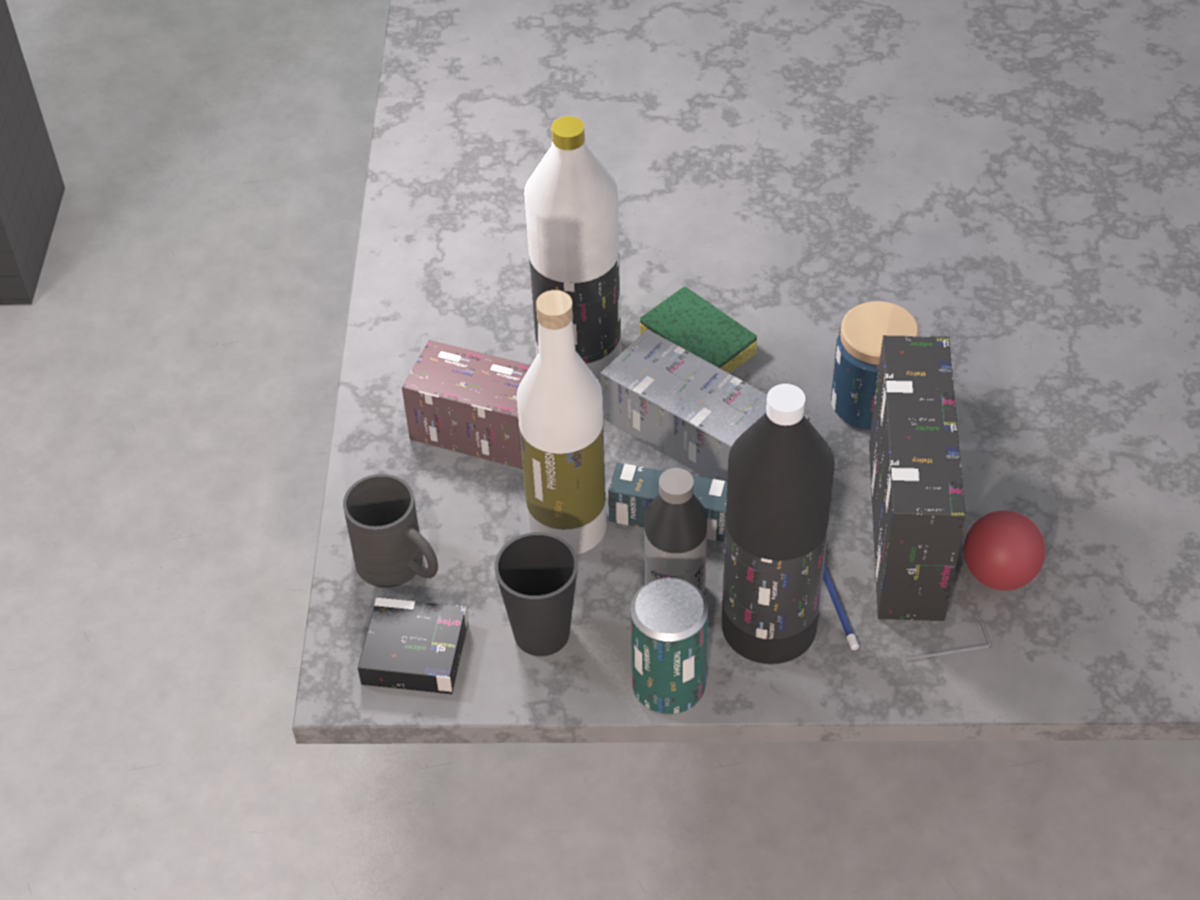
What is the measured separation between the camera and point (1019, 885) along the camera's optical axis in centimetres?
227.1

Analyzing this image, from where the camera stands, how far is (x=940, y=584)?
1.696 m

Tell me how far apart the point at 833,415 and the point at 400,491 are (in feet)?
1.480

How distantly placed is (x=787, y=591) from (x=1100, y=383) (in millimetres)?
494

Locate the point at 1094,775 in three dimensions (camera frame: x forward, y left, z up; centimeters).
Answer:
(236.6, -61.8, -40.7)

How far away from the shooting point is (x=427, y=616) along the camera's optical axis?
1.723m

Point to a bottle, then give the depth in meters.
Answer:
[577, 241], 1.778 meters

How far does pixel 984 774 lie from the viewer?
2.371m

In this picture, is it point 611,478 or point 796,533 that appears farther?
point 611,478

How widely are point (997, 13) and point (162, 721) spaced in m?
1.385

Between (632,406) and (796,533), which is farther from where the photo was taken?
(632,406)

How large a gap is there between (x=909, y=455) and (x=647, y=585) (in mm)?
260

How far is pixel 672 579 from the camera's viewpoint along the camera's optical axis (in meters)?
1.626

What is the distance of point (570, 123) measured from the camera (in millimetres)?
1731

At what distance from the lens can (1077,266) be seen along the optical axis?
2.036m

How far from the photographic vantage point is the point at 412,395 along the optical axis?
1.843 metres

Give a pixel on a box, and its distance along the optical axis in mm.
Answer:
(465, 402), 1824 mm

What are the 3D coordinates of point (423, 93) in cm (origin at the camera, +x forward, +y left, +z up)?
(225.4, 21.0, 42.4)

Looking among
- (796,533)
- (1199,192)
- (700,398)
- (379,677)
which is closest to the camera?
(796,533)
